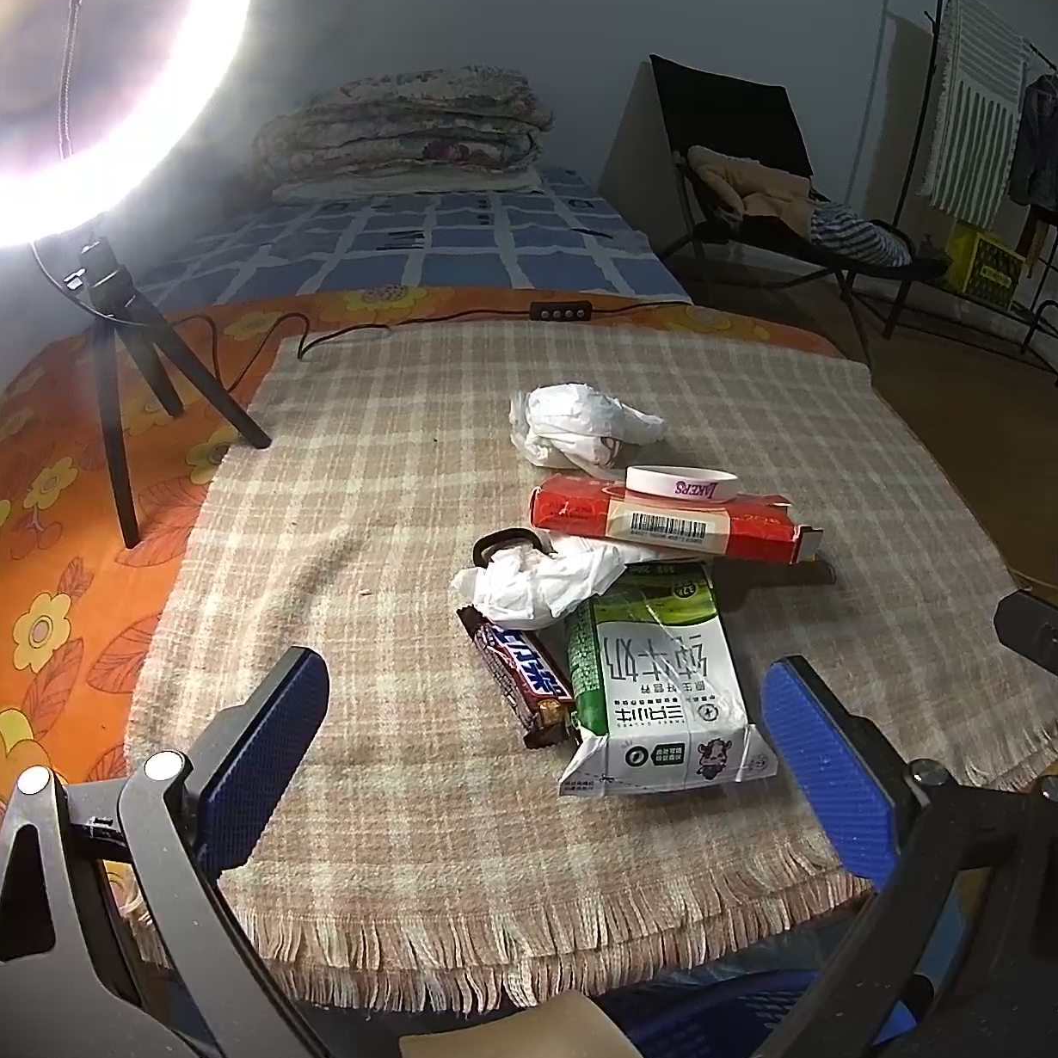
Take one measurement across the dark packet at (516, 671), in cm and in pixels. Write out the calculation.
Physical size ≈ 2.7 cm
Endpoints: (497, 682), (549, 654)
Size in the image = √((549 - 497)² + (682 - 654)²) = 59 px
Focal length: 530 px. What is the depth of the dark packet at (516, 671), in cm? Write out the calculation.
Depth = focal length × physical size / size in the image = 530 × 2.7 / 59 = 24.3 cm
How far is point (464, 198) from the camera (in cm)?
105.3
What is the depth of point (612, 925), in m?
0.171
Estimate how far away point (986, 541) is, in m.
0.363
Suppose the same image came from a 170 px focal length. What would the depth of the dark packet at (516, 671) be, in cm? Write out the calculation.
Depth = focal length × physical size / size in the image = 170 × 2.7 / 59 = 7.8 cm
